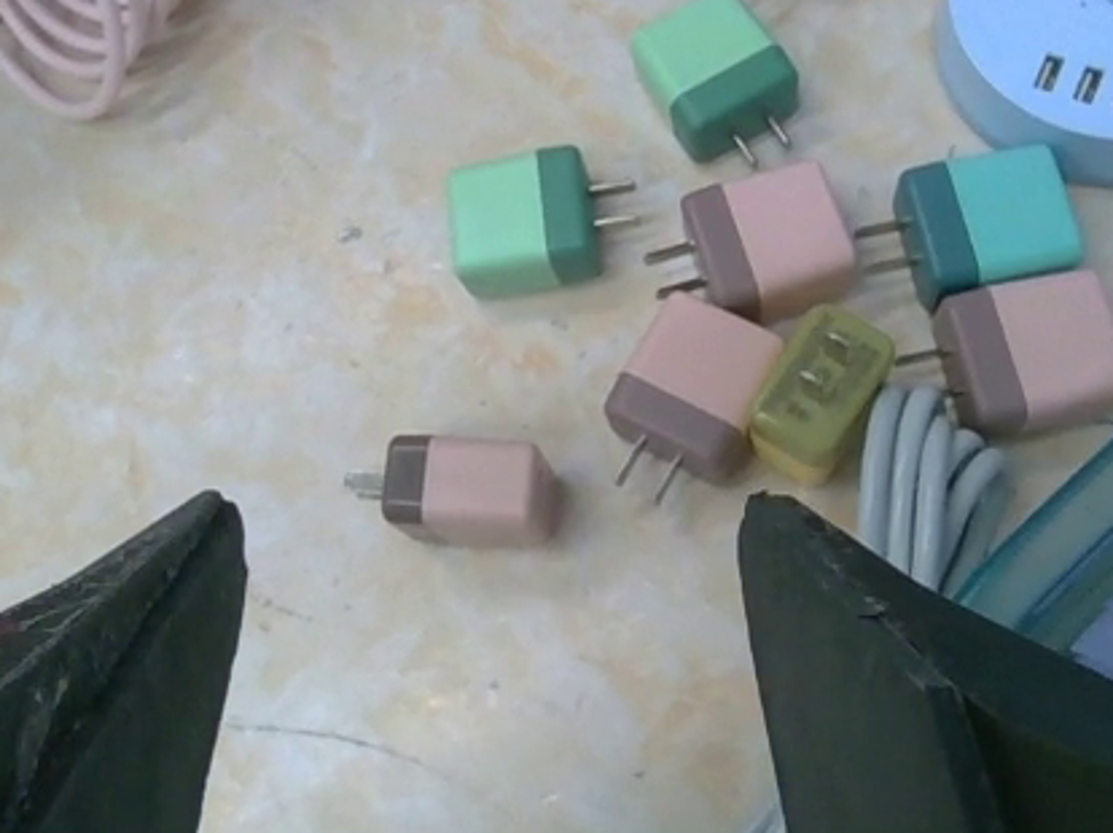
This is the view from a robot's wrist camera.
> Approaching the green plug @ (716, 68) to sweep it over to the teal plug @ (985, 216): come at it from the left or right, in camera terms?
left
> Suppose the teal plug @ (985, 216) gets flicked horizontally so it leaves the picture as soon as possible. Does it go right or left?
right
> Reading the photo as a north-up map, which of the yellow plug @ (834, 364) or the teal plug @ (985, 216) would you reach first when walking in from its southern edge?
the yellow plug
> Moving your eyes downward from the top of the picture, which do you hit first: the green plug @ (716, 68) or the yellow plug @ (834, 364)?
the green plug
